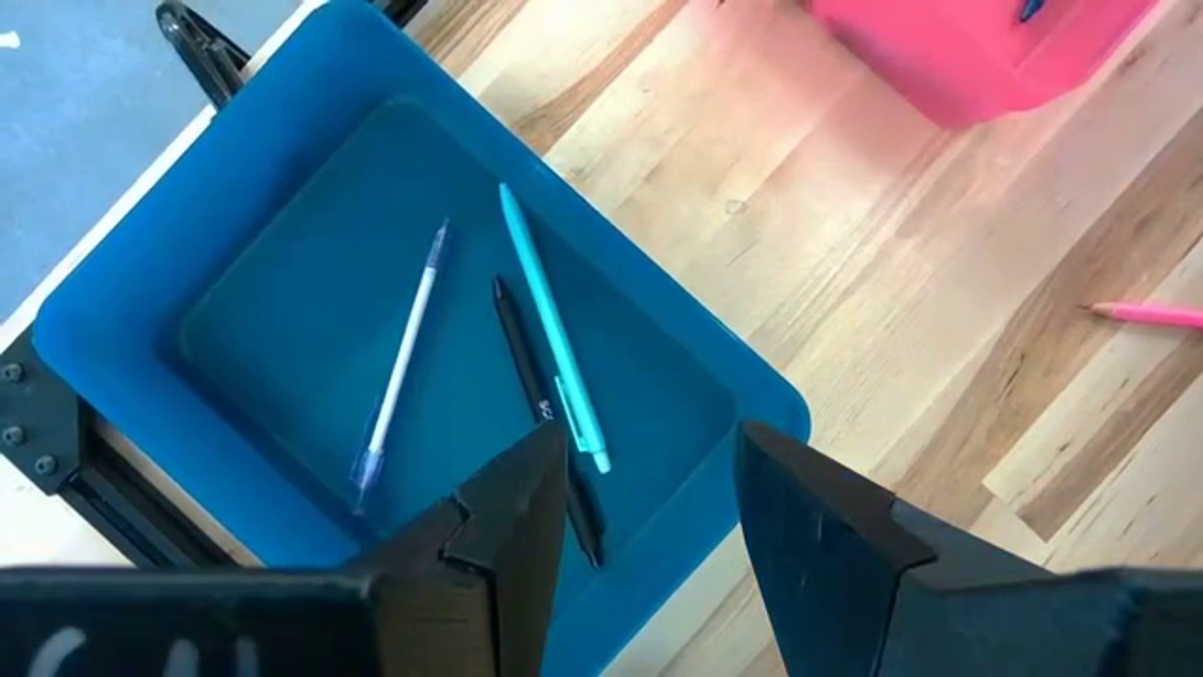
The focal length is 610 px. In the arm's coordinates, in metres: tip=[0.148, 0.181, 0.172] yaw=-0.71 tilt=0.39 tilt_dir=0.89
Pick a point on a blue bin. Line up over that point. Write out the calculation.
Blue bin: pixel (171, 283)
Going straight down, the gripper lands at: (632, 400)
Offset right in the picture ≈ -0.211 m
Offset up in the picture ≈ 0.054 m
Picture right, in the arm's axes = (cos(yaw), sin(yaw)) = (cos(-0.71), sin(-0.71)) = (0.758, -0.652)
Picture up, in the arm's axes = (-sin(yaw), cos(yaw)) = (0.652, 0.758)
Move = offset right × picture right + offset up × picture up = -0.211 × (0.758, -0.652) + 0.054 × (0.652, 0.758) = (-0.125, 0.179) m
New position = tip + move = (0.148, 0.181) + (-0.125, 0.179) = (0.023, 0.360) m
Distance to move = √((-0.125)² + 0.179²) = 0.218 m
Already lined up (within 0.02 m)? 0.218 ≥ 0.02, so no
